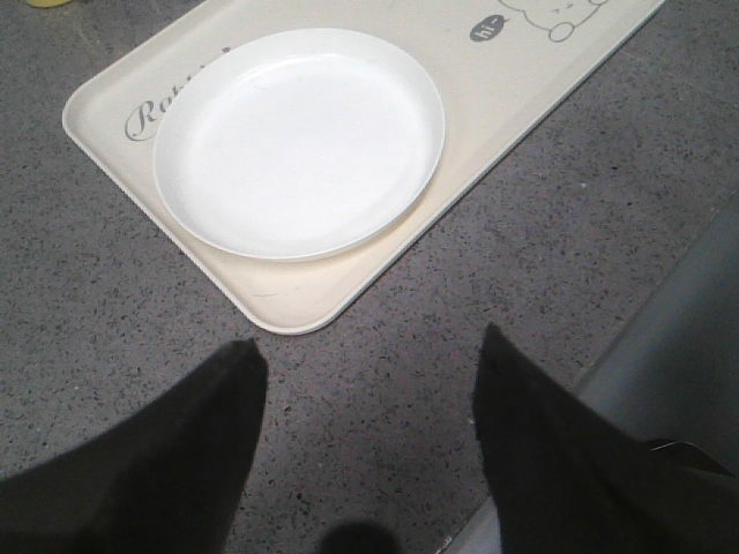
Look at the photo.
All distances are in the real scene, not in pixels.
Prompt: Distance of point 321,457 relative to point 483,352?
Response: 18.7 cm

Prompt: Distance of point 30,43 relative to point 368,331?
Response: 38.2 cm

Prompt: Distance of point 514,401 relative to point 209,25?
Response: 42.5 cm

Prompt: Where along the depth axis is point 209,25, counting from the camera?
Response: 44.2 cm

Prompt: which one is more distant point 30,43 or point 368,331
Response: point 30,43

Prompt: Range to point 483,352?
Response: 11.5 cm

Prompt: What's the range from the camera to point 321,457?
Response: 27.7 cm

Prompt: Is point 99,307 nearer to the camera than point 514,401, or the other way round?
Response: point 514,401

